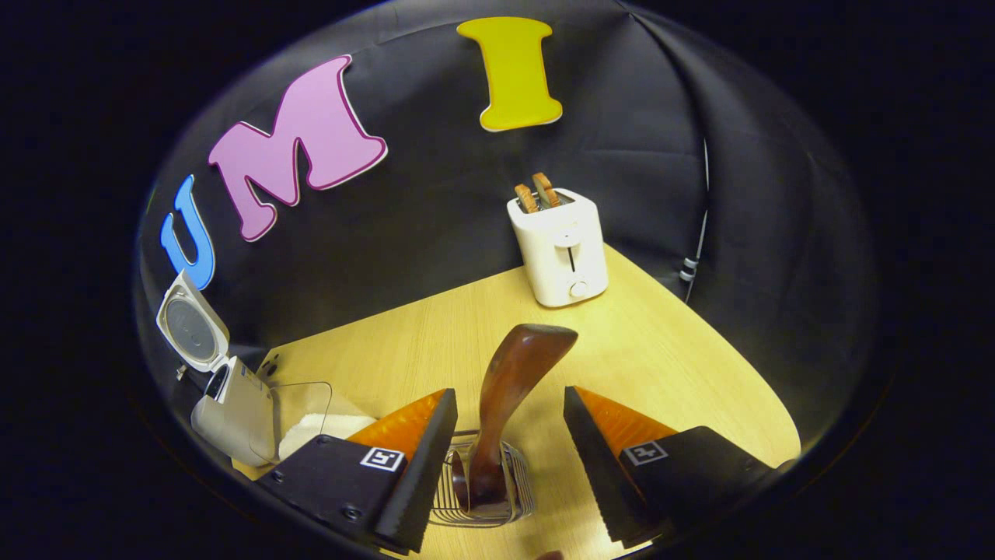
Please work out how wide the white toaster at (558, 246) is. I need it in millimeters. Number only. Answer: 118
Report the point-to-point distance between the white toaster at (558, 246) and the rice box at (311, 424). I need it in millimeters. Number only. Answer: 473
